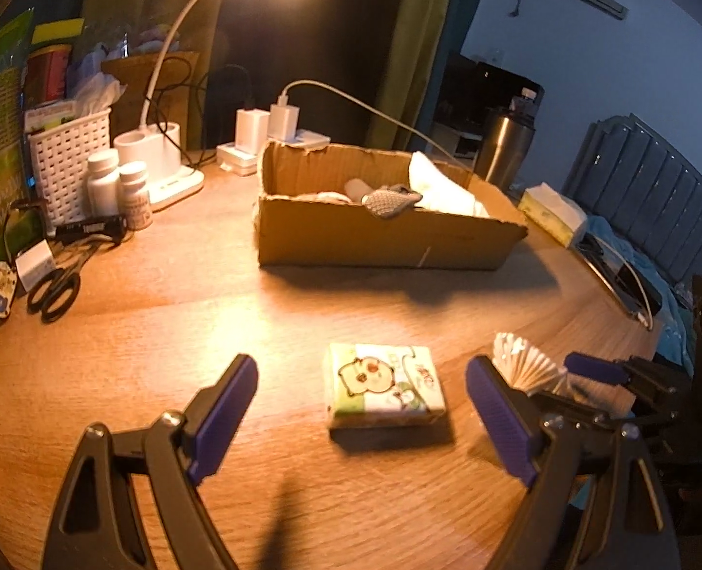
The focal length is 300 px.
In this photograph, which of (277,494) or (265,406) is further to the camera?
(265,406)

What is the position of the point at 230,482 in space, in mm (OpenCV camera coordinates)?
(-61, 99, 117)

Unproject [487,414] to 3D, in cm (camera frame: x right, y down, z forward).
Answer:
(4.8, 4.6, 9.0)

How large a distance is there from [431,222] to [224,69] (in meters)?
0.62

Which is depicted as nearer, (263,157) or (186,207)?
(263,157)

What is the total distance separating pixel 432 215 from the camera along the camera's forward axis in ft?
0.74

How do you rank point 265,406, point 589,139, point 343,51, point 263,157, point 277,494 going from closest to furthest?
point 277,494, point 265,406, point 263,157, point 343,51, point 589,139

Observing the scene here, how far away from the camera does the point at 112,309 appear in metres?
0.17

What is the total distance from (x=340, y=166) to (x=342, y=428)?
0.26 m

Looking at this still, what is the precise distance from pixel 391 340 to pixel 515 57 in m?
2.25

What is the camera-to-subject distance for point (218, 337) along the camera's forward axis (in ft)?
0.59

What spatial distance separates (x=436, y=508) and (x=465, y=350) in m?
0.12

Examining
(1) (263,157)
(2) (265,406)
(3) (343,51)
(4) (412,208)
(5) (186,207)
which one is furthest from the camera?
(3) (343,51)

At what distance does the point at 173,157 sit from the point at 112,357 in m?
0.26

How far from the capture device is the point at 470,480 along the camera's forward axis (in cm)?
13.9

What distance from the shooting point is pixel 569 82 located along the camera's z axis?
1245 millimetres

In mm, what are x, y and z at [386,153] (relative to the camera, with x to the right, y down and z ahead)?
(39, -150, 313)

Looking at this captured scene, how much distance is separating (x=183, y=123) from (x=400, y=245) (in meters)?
0.36

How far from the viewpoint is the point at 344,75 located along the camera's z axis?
30.24 inches

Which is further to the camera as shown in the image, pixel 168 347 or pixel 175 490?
pixel 168 347

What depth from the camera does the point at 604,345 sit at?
25.0cm

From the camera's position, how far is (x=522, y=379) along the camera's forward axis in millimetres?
169

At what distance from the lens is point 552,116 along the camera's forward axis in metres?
1.45
